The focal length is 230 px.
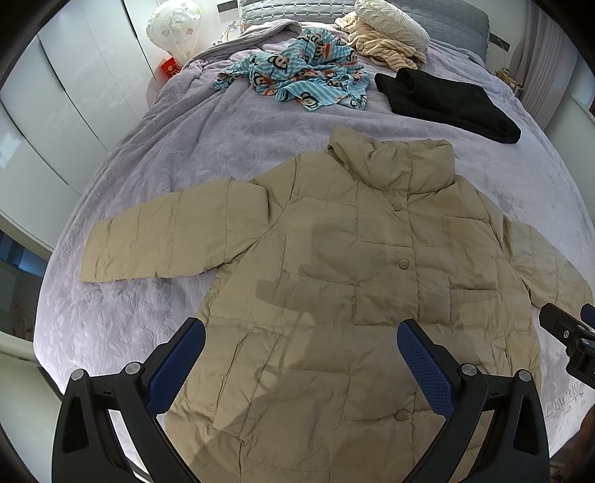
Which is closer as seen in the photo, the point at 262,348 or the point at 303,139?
the point at 262,348

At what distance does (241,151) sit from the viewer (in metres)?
0.453

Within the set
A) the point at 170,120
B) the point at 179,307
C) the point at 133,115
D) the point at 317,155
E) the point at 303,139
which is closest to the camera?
the point at 179,307

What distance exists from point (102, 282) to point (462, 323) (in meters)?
0.640

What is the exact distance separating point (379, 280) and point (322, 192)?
161mm

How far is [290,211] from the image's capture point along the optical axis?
34.2cm

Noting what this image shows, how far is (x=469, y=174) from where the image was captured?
0.379 m

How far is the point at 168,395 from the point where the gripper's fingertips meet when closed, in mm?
84

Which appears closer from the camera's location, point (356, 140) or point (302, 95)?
point (356, 140)

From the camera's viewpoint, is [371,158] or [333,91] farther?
[333,91]

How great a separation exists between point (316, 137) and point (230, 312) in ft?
1.228

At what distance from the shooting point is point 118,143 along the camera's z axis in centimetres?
49.9

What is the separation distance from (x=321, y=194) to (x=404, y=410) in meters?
0.328

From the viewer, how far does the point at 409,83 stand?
45.6cm

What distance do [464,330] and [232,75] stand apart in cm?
91.5

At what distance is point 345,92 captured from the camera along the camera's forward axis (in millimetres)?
487

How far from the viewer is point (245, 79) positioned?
23.38 inches

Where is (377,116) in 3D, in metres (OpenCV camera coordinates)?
(0.186, -0.322, 0.452)

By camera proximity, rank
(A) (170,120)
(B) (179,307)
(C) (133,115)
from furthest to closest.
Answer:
(C) (133,115), (A) (170,120), (B) (179,307)

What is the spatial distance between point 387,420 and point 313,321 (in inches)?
6.21

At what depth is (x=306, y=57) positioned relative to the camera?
20.18 inches

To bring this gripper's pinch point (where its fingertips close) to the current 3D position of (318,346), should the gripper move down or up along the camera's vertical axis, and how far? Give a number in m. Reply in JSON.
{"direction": "down", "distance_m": 0.074}

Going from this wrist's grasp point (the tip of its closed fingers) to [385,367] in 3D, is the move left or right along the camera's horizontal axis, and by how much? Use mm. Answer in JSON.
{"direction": "right", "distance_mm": 103}

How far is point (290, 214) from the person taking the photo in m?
0.340

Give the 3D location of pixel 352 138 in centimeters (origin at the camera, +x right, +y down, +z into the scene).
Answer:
(9.3, -19.8, 35.7)

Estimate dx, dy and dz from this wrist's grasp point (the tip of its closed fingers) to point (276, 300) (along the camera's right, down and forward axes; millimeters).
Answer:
(-28, 25, 157)

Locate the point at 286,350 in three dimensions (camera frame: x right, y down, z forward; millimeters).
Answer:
(-15, 113, 250)
